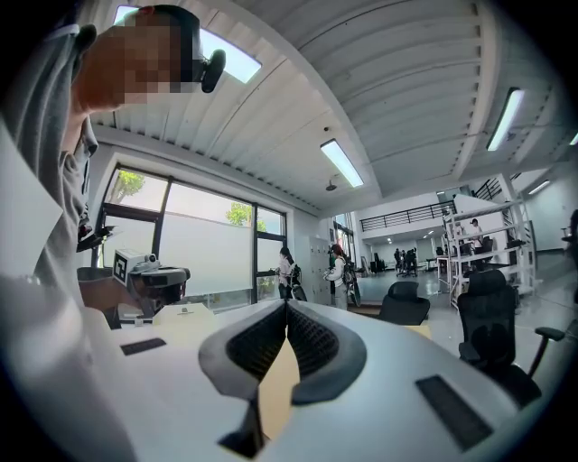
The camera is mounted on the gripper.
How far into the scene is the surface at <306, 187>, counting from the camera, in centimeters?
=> 287.1 cm
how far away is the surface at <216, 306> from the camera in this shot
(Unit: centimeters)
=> 206.4 cm
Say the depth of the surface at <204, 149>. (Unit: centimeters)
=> 165.0 cm
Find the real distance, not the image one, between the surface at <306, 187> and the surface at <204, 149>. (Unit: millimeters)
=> 2059 mm
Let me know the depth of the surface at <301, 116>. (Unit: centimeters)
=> 129.3 cm
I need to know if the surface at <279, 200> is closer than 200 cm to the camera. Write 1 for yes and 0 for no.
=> 0
